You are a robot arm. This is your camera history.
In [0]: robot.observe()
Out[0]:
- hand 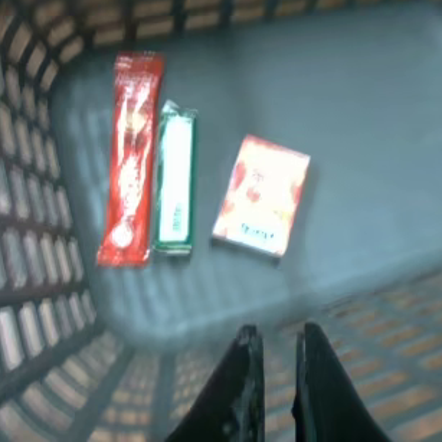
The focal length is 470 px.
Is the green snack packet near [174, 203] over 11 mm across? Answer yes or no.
yes
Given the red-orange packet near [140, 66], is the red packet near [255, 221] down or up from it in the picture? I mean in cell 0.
down
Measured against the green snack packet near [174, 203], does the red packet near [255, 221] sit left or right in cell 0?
right
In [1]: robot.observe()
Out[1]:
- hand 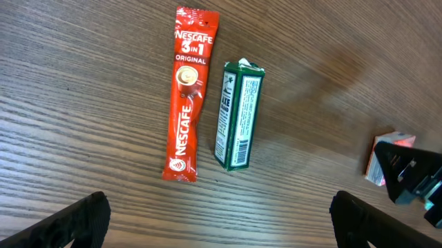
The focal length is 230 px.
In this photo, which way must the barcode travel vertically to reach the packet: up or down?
up
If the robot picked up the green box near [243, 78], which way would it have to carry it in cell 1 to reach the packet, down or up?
up
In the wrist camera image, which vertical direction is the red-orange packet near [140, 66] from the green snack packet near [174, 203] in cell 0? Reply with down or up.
up
